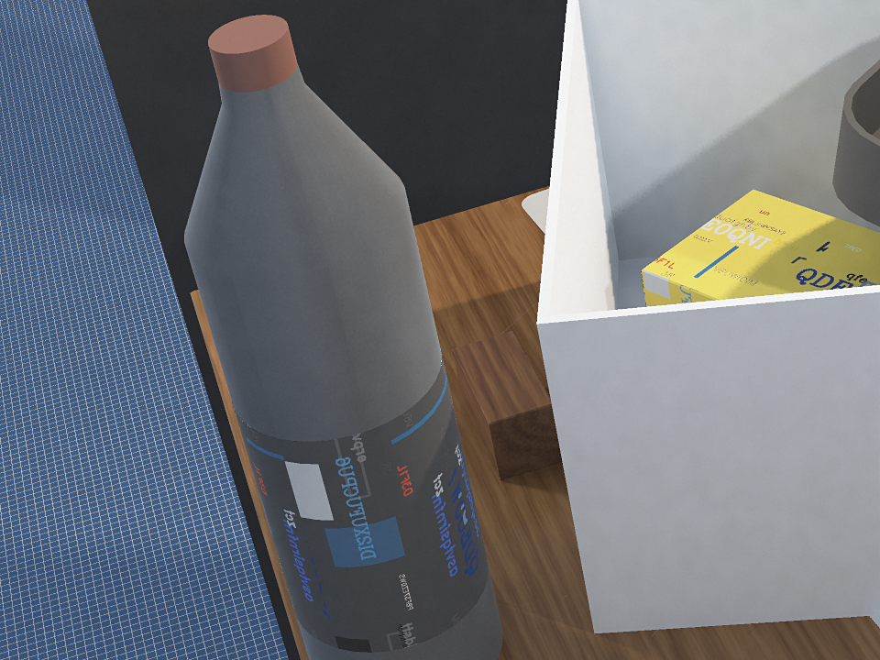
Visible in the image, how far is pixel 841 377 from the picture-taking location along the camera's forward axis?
800 millimetres

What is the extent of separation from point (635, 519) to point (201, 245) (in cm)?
22.7

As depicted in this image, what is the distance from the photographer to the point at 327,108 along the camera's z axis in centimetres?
75.7

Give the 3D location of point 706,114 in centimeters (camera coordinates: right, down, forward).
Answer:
(14.2, -11.5, 107.1)

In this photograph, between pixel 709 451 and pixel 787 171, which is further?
pixel 787 171

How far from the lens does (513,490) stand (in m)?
0.99

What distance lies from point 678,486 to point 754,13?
0.31 metres

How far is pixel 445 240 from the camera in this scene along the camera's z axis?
118.7 cm

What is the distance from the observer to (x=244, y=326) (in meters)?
0.76

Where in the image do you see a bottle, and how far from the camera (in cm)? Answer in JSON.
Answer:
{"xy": [335, 368], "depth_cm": 76.8}

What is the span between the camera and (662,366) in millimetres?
805

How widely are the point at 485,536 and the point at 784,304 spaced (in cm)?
23.8

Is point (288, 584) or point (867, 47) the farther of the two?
point (867, 47)

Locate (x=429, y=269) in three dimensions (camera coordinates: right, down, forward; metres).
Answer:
(-0.006, -0.035, 1.164)

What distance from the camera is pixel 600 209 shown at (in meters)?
1.05

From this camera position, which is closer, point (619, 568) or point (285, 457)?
point (285, 457)

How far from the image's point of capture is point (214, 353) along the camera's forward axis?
1133 mm

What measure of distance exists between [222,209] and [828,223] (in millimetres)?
378
